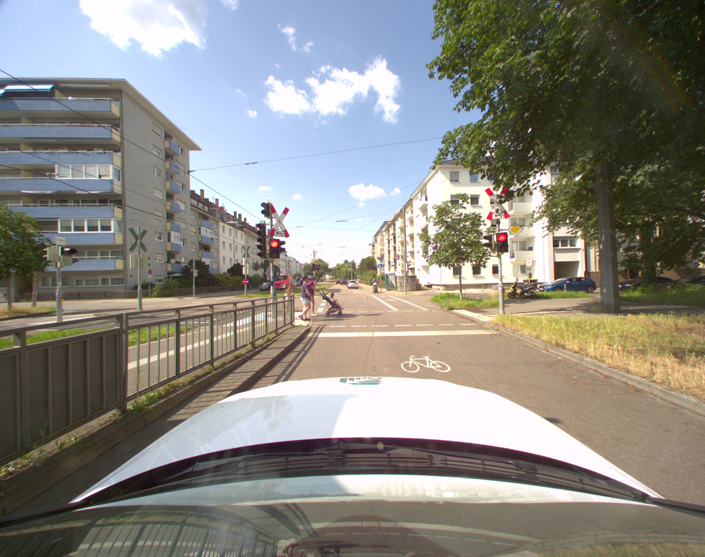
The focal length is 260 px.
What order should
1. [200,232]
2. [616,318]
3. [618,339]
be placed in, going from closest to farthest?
[618,339], [616,318], [200,232]

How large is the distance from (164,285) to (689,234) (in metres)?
39.5

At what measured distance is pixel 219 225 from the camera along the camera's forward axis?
174 ft

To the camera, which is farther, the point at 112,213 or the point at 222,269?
the point at 222,269

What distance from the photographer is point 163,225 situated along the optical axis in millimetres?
34630

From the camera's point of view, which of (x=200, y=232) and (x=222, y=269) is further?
(x=222, y=269)

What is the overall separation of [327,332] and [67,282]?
37.2 meters

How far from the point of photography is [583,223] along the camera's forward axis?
15.1m

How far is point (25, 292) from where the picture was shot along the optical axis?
94.4 feet

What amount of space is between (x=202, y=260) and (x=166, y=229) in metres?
11.0

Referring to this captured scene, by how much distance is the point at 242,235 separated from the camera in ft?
213

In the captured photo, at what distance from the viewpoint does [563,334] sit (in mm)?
5451

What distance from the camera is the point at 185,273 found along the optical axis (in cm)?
3723

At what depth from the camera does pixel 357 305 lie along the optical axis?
622 inches

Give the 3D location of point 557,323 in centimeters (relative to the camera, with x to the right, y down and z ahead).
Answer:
(492, 113, 648)

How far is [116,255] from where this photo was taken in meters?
28.9

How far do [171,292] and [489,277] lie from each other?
3631 centimetres

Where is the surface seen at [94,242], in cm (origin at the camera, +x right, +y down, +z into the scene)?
(-2709, -347, 2716)

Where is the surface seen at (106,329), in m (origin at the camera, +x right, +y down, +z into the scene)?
(-2.29, 0.48, 2.41)

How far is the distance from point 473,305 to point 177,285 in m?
31.8

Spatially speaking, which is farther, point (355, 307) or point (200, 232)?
point (200, 232)

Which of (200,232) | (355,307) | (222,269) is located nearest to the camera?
(355,307)

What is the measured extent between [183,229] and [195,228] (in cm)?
603
